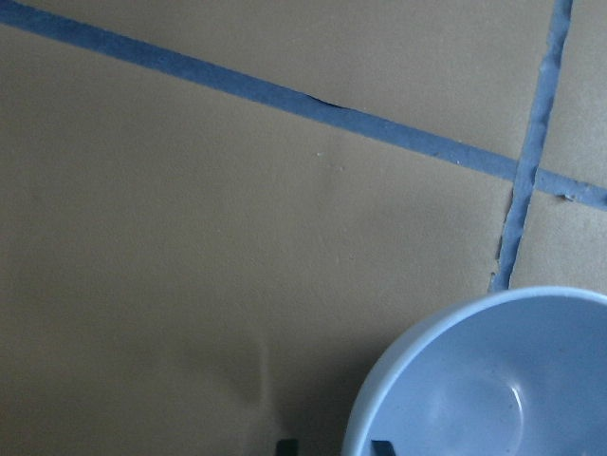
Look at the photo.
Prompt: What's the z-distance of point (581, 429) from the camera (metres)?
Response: around 0.183 m

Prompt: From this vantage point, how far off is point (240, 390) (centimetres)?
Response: around 18.3 cm

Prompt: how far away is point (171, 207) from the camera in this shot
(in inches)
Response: around 7.1 in

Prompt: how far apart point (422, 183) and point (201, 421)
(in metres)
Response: around 0.138 m

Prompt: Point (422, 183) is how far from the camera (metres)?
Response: around 0.198 m

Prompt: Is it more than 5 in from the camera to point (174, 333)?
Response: yes

